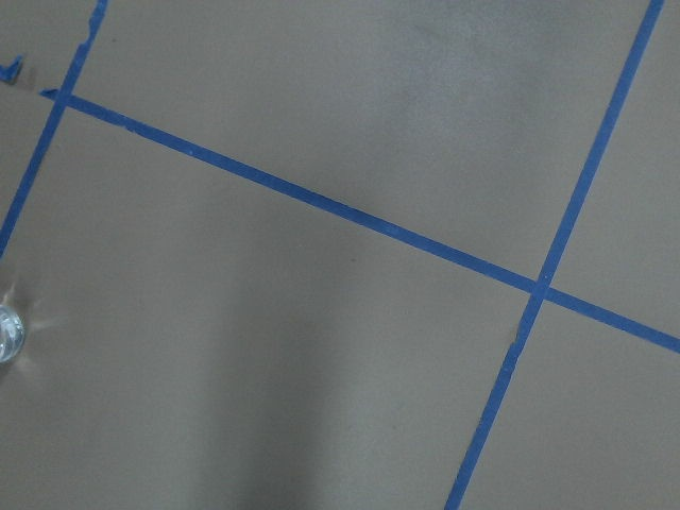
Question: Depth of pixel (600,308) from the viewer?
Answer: 372 mm

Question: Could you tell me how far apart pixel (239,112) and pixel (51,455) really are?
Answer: 306 mm

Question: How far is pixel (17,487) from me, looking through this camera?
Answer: 383 mm

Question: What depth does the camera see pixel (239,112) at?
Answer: 384 mm

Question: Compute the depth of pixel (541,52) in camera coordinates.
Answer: 378 mm

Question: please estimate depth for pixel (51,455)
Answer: 382 mm

